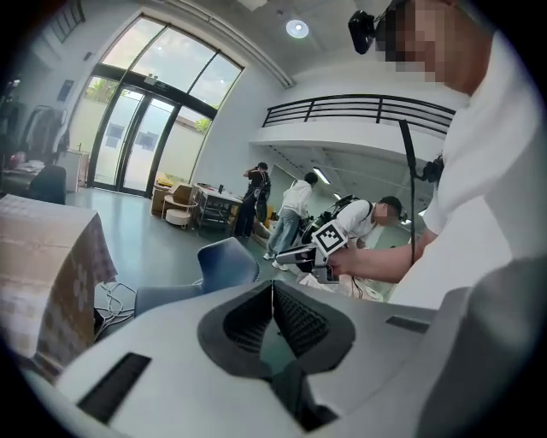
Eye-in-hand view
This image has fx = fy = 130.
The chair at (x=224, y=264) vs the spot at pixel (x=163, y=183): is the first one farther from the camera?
no
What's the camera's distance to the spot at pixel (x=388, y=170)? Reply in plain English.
The range from the camera to the spot at pixel (x=388, y=170) is 217.5 cm.
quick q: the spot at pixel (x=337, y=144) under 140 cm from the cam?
no
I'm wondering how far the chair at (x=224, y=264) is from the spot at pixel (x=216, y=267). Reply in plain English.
The Euclidean distance from the spot at pixel (x=216, y=267) to the chair at (x=224, y=264) measures 6.7 cm.
